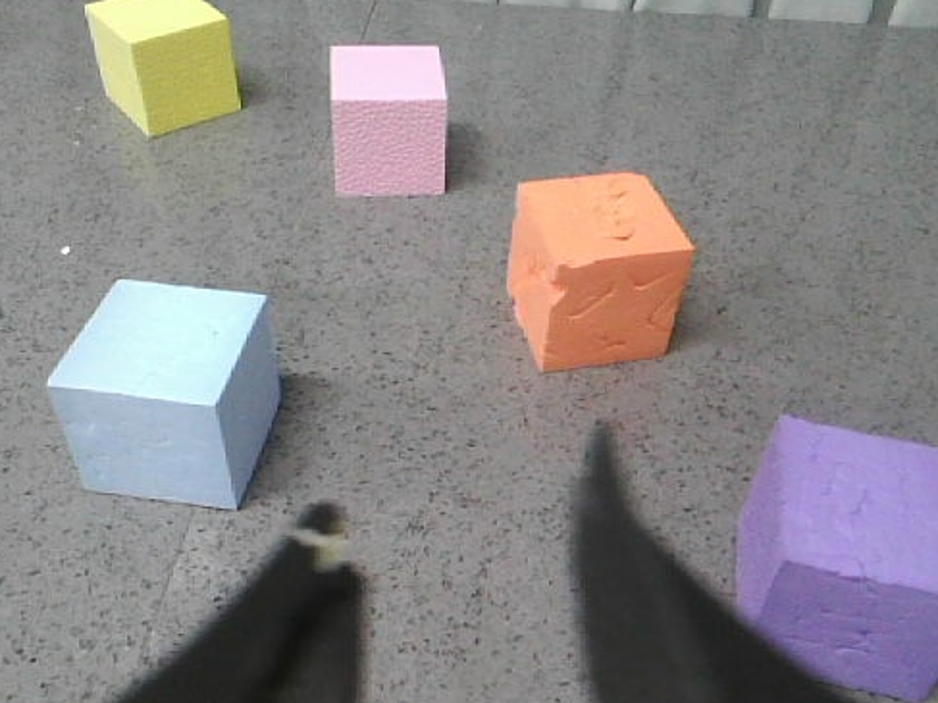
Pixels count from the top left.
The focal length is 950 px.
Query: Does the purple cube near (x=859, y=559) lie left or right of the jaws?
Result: right
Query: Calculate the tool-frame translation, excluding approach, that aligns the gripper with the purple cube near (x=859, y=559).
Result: right: 0.118 m and down: 0.097 m
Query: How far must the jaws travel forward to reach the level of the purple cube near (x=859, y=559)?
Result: 0.140 m
